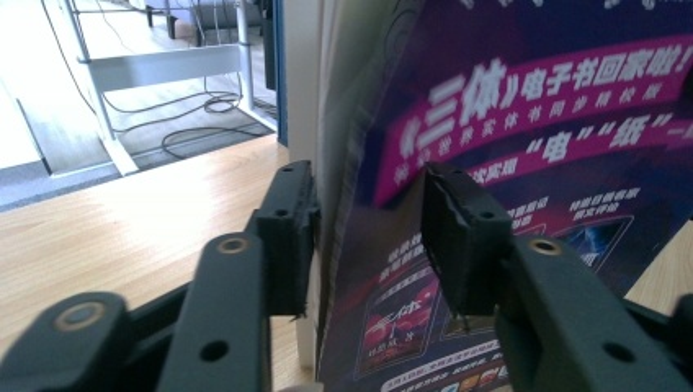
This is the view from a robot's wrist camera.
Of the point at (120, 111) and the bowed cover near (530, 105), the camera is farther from the point at (120, 111).
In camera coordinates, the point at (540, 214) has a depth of 15 centimeters.
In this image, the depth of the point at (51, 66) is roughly 238 centimeters.
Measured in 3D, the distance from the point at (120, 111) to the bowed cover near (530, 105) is 216 centimeters.
